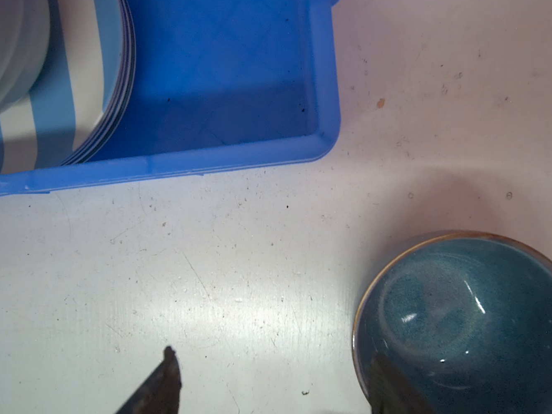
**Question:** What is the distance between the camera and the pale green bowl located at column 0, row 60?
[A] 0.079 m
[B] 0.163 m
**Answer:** B

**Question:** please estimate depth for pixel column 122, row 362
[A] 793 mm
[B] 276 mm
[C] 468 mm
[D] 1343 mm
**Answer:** B

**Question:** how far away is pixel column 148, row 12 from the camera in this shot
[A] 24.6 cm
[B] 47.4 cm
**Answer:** A

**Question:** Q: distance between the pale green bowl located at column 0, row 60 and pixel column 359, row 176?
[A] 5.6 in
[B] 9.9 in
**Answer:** B

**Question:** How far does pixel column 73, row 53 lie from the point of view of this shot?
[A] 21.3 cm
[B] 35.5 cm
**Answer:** A

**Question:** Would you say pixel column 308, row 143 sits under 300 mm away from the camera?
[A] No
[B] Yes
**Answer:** B

